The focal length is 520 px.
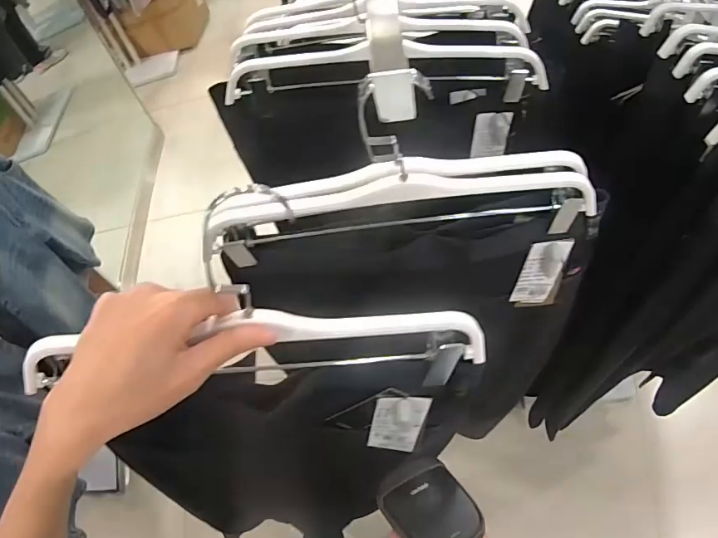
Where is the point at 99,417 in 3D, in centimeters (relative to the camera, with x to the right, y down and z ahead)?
(-14.9, 8.2, 25.8)

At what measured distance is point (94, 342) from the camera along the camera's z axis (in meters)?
0.280

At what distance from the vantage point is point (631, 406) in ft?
4.894

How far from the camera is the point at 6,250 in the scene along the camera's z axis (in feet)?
3.402

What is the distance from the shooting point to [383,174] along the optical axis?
1.339ft

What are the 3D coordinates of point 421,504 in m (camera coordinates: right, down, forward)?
(0.052, 0.191, 0.386)

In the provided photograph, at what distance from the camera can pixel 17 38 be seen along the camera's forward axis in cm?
202.2

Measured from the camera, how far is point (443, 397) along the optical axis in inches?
17.07

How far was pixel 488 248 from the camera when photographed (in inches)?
18.96

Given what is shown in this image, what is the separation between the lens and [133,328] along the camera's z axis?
28.1 cm

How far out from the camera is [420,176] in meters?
0.409
